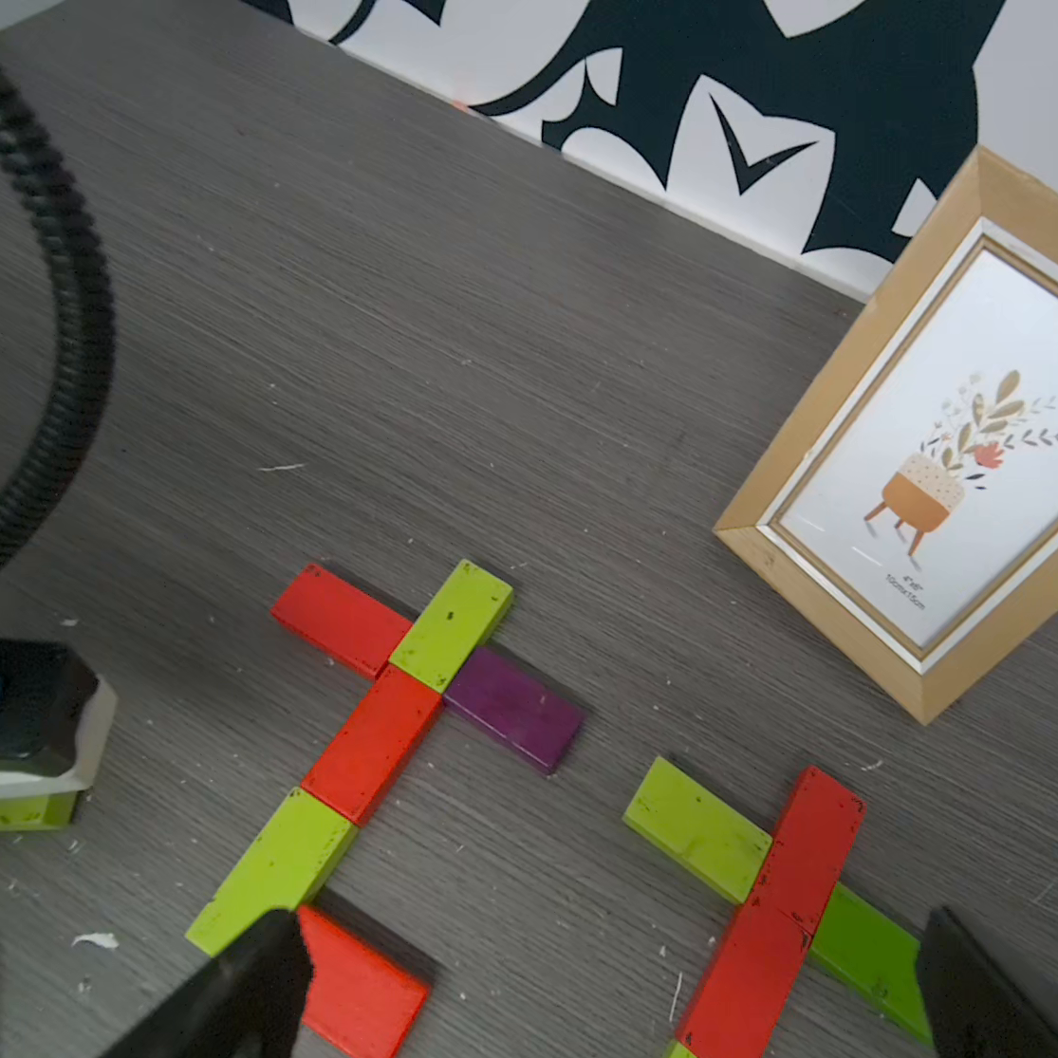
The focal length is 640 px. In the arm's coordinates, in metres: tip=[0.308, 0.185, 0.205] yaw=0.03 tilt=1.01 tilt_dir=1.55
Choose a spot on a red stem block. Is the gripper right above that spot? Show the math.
Red stem block: at (358, 769)
Going straight down, the gripper lands at: (584, 970)
Gap right in the picture ≈ -0.099 m
Gap up in the picture ≈ 0.067 m
Picture right, in the arm's axes = (cos(yaw), sin(yaw)) = (cos(0.03), sin(0.03)) = (1.000, 0.030)
Picture up, in the arm's axes = (-sin(yaw), cos(yaw)) = (-0.030, 1.000)
Move = gap right × picture right + gap up × picture up = -0.099 × (1.000, 0.030) + 0.067 × (-0.030, 1.000) = (-0.101, 0.064) m
New position = tip + move = (0.308, 0.185) + (-0.101, 0.064) = (0.207, 0.249) m
Distance to move = √((-0.101)² + 0.064²) = 0.120 m
Lined up (within 0.02 m)? 0.120 ≥ 0.02, so no
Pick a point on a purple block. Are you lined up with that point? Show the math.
Purple block: at (503, 701)
Going straight down, the gripper lands at: (584, 970)
Gap right in the picture ≈ -0.042 m
Gap up in the picture ≈ 0.098 m
Picture right, in the arm's axes = (cos(yaw), sin(yaw)) = (cos(0.03), sin(0.03)) = (1.000, 0.030)
Picture up, in the arm's axes = (-sin(yaw), cos(yaw)) = (-0.030, 1.000)
Move = gap right × picture right + gap up × picture up = -0.042 × (1.000, 0.030) + 0.098 × (-0.030, 1.000) = (-0.045, 0.097) m
New position = tip + move = (0.308, 0.185) + (-0.045, 0.097) = (0.263, 0.282) m
Distance to move = √((-0.045)² + 0.097²) = 0.107 m
Lined up (within 0.02 m)? 0.107 ≥ 0.02, so no
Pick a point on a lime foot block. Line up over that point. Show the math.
Lime foot block: at (301, 844)
Going straight down, the gripper lands at: (584, 970)
Gap right in the picture ≈ -0.116 m
Gap up in the picture ≈ 0.039 m
Picture right, in the arm's axes = (cos(yaw), sin(yaw)) = (cos(0.03), sin(0.03)) = (1.000, 0.030)
Picture up, in the arm's axes = (-sin(yaw), cos(yaw)) = (-0.030, 1.000)
Move = gap right × picture right + gap up × picture up = -0.116 × (1.000, 0.030) + 0.039 × (-0.030, 1.000) = (-0.117, 0.036) m
New position = tip + move = (0.308, 0.185) + (-0.117, 0.036) = (0.191, 0.221) m
Distance to move = √((-0.117)² + 0.036²) = 0.122 m
Already lined up (within 0.02 m)? 0.122 ≥ 0.02, so no
